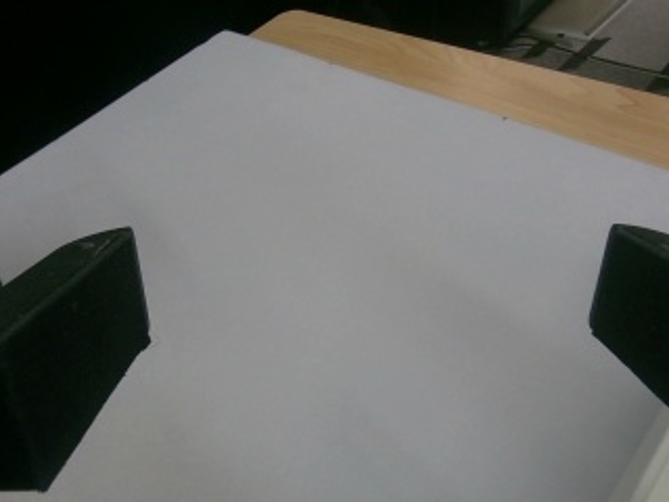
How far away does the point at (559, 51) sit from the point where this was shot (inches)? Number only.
58.7
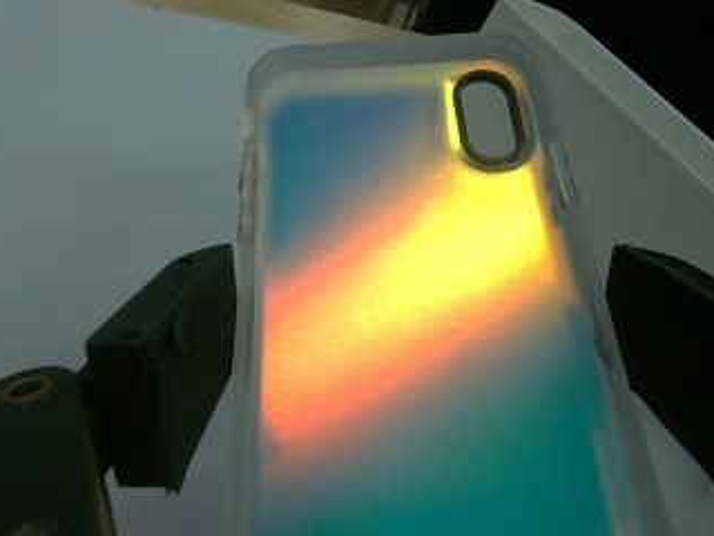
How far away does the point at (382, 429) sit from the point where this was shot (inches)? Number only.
2.9
